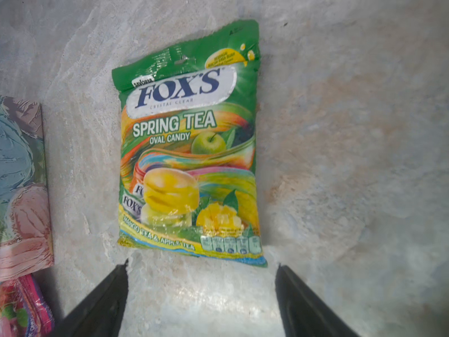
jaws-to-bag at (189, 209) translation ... Left by 0.8 centimeters, up by 0.3 centimeters, forward by 4.6 centimeters
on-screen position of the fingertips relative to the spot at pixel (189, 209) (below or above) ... Below
